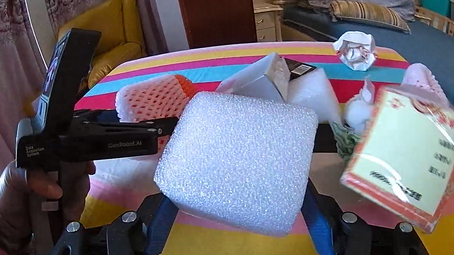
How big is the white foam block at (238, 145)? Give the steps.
Actual size ≈ 6.3 cm
Edge pixels: (220, 222), (251, 97)
Size in the image = √((251 - 220)² + (222 - 97)²) = 129 px
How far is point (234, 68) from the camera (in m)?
0.38
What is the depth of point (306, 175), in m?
0.09
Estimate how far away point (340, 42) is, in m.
0.30
